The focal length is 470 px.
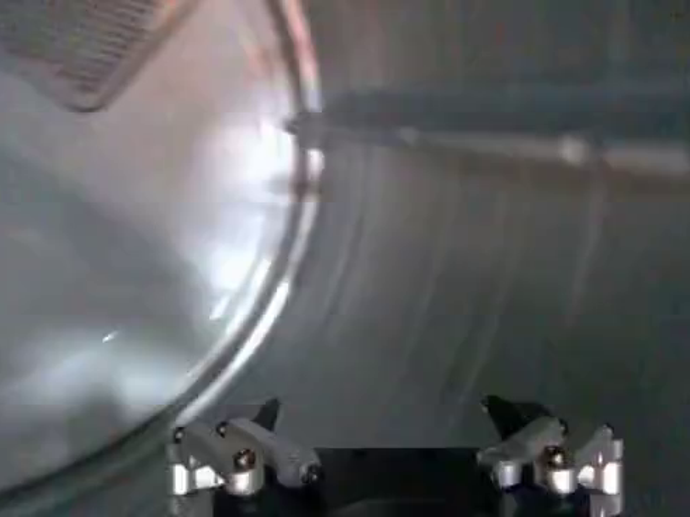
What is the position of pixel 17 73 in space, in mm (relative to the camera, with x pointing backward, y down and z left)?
(-399, -156, 277)

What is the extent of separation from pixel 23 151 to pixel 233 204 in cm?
19.1

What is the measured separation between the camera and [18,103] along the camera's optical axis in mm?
406

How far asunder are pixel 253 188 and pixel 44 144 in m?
0.193

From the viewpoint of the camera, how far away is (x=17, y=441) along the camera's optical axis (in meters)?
0.443

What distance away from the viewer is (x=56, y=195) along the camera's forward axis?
0.439m

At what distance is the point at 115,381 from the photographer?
482mm

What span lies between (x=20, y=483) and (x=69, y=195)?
0.900ft

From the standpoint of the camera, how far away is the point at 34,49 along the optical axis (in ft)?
1.309

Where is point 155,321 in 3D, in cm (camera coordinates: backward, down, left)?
(-49.7, 6.7, 20.1)

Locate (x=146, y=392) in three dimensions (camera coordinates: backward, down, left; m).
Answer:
(-0.491, 0.142, 0.208)

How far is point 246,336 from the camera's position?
511 millimetres

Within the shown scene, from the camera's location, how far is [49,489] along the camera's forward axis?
442mm

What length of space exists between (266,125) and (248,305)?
195mm

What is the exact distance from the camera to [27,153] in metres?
0.419

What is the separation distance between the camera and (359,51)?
0.421m

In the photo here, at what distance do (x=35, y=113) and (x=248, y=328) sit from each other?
0.922 ft

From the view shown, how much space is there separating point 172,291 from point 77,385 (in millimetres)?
129
